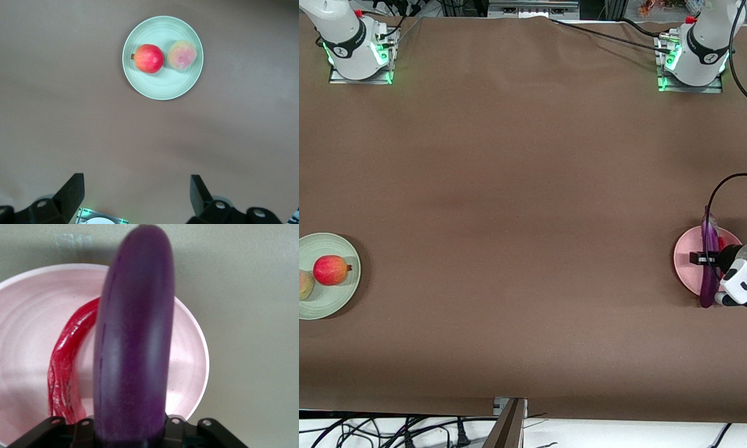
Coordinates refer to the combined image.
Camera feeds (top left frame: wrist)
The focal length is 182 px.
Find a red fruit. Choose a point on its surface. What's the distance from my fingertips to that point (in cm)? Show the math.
Where the fingertips would meet: at (138, 178), depth: about 16.4 cm
Red fruit: at (149, 58), depth: about 44.6 cm
Forward = object depth - fingertip depth = 44.6 - 16.4 = 28.2 cm
Right of the fingertips: about 0.8 cm
Down from the fingertips: about -19.5 cm
Distance = sqrt(forward^2 + right^2 + down^2) = sqrt(28.2^2 + 0.8^2 + (-19.5)^2) = 34.3 cm
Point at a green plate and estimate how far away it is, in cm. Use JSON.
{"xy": [161, 89], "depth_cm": 54.3}
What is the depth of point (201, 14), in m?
0.494
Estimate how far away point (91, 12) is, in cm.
49.3
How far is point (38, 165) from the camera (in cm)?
62.5
